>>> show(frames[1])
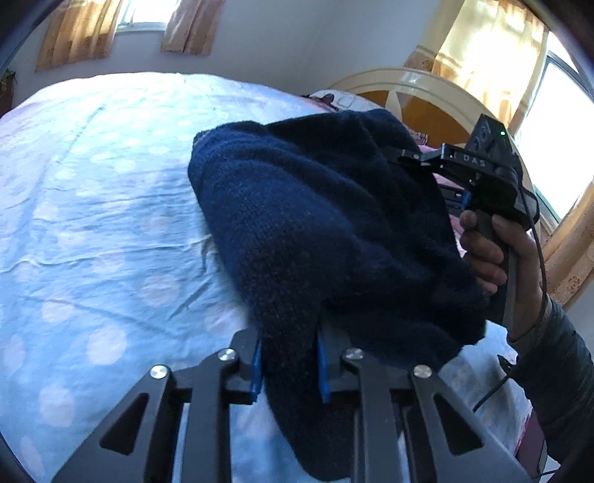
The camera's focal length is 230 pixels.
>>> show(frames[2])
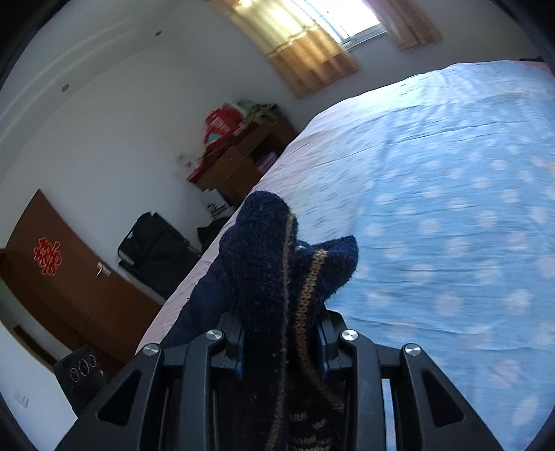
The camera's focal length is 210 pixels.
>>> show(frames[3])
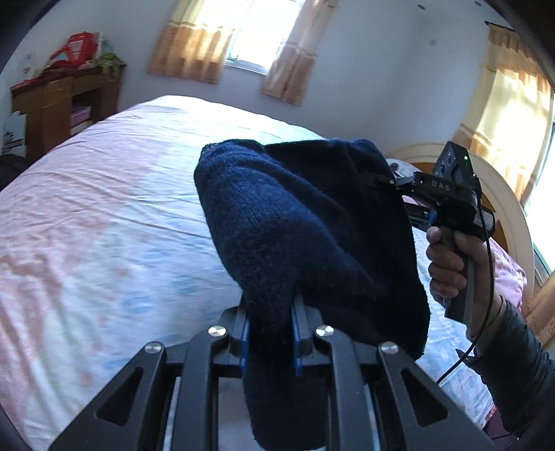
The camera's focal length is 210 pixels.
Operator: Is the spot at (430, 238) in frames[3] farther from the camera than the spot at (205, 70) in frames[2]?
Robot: no
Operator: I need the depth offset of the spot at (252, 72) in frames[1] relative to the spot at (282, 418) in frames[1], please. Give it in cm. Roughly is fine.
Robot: about 139 cm
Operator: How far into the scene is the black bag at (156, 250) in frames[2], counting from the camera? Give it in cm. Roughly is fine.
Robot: about 172 cm
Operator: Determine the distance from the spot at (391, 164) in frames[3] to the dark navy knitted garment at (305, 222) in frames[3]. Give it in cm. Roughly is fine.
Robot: about 149 cm
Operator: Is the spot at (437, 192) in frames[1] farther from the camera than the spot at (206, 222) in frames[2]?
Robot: no
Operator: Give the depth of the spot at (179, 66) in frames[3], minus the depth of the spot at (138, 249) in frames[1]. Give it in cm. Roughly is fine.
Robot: 120 cm
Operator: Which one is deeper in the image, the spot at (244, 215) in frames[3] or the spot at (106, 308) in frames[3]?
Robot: the spot at (106, 308) in frames[3]
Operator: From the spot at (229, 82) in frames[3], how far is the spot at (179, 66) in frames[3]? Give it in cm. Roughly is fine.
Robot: about 53 cm
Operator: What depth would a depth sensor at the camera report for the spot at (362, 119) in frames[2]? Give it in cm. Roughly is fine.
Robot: about 64 cm
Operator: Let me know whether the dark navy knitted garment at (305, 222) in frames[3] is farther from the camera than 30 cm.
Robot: no
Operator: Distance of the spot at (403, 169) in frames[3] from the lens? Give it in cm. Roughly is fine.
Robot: about 117 cm
